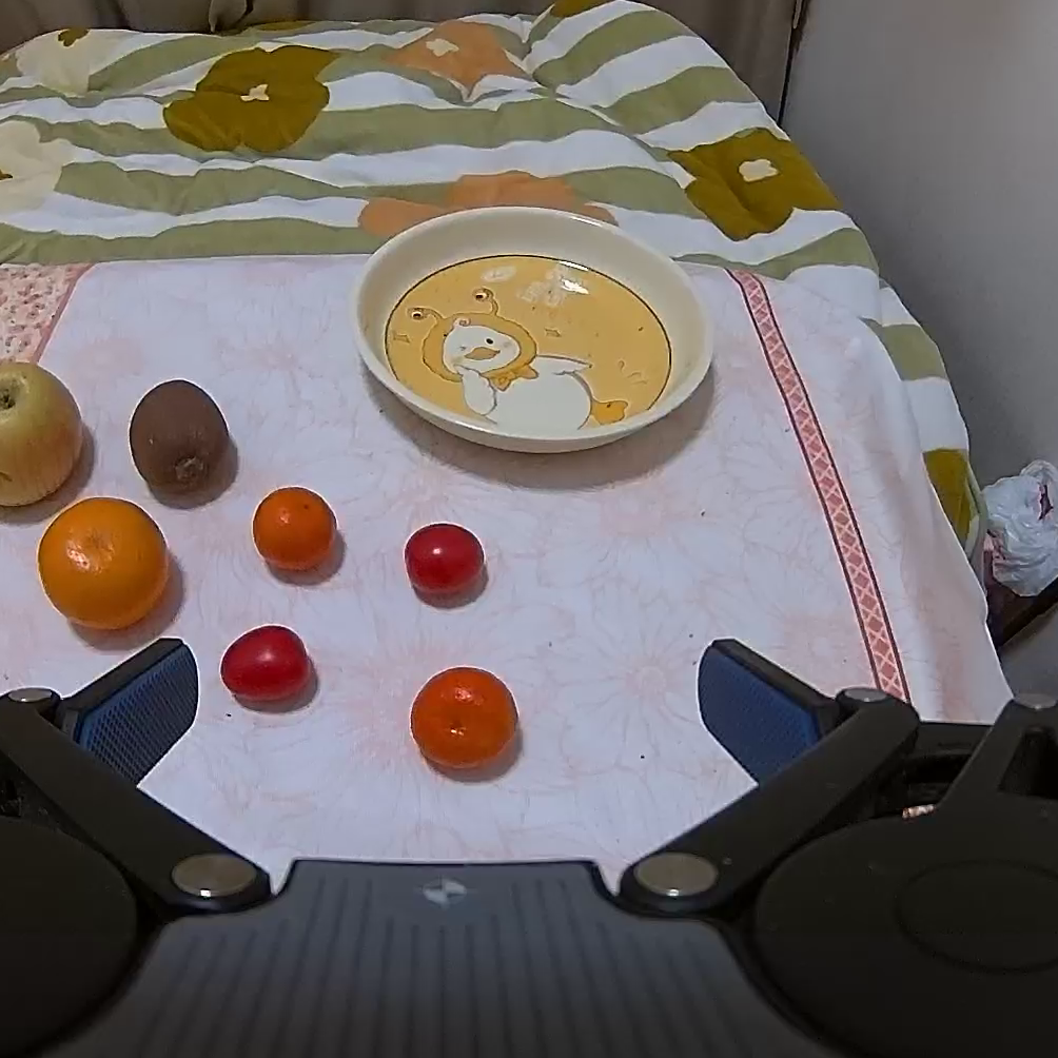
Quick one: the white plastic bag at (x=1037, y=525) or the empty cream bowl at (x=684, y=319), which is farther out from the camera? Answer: The white plastic bag
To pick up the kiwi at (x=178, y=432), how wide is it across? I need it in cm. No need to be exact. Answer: 5 centimeters
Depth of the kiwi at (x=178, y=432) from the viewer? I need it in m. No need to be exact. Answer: 0.36 meters
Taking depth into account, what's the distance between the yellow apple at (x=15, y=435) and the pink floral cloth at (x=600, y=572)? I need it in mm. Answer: 283 millimeters
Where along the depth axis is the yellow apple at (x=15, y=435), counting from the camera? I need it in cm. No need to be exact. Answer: 34 centimeters
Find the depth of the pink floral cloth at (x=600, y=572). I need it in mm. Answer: 351 millimeters
